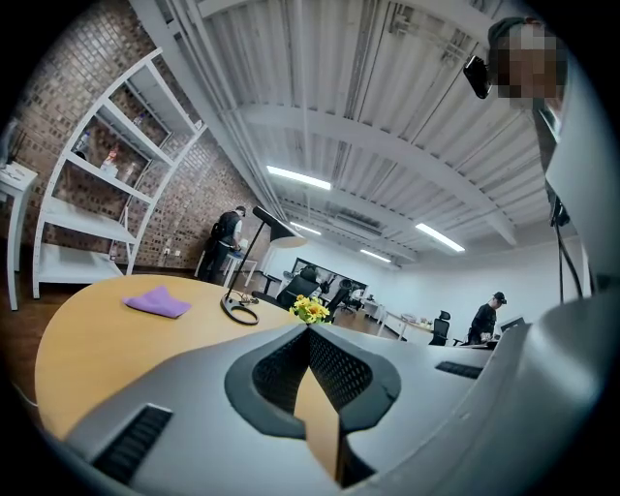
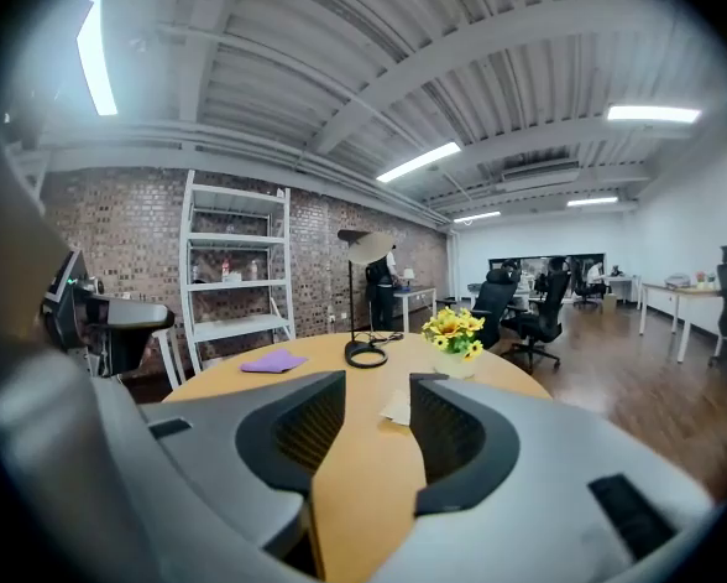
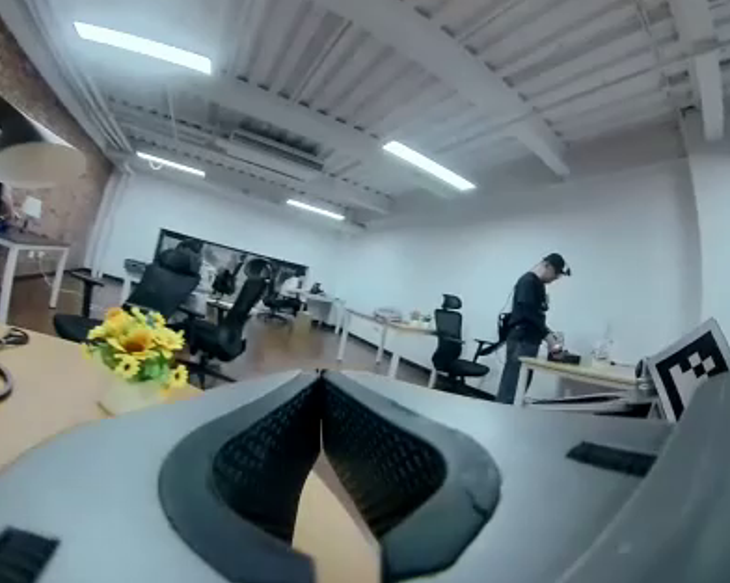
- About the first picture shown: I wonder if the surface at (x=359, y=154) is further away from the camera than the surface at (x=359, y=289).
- No
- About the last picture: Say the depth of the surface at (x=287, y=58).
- About 191 cm
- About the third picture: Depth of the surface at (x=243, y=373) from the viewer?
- About 259 cm
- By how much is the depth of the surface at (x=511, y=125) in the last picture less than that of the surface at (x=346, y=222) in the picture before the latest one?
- 102 cm
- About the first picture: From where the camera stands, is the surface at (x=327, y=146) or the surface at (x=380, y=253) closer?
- The surface at (x=327, y=146)
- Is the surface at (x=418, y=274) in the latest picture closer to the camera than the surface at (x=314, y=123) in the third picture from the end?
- No
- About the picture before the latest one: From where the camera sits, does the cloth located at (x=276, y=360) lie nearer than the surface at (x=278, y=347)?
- Yes
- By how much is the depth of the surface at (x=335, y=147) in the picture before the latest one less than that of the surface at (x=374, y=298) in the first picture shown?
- 285 cm
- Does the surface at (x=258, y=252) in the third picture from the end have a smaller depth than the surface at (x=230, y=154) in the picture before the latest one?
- No
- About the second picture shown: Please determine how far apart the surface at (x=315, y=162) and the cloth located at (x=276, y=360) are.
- About 256 cm
